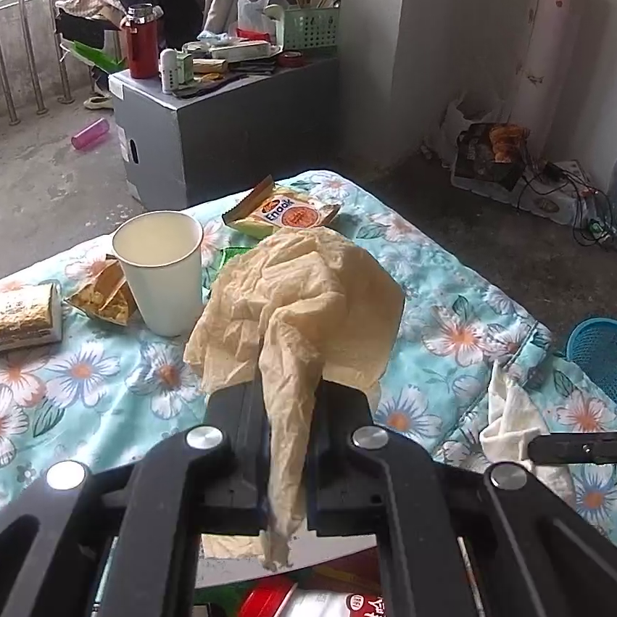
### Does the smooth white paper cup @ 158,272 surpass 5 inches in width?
No.

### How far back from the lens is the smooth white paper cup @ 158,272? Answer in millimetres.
Roughly 308 millimetres.

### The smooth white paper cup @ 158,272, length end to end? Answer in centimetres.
Roughly 10 centimetres.

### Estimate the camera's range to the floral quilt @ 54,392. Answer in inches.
Roughly 12 inches.

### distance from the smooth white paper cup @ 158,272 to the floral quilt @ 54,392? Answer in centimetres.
Roughly 13 centimetres.

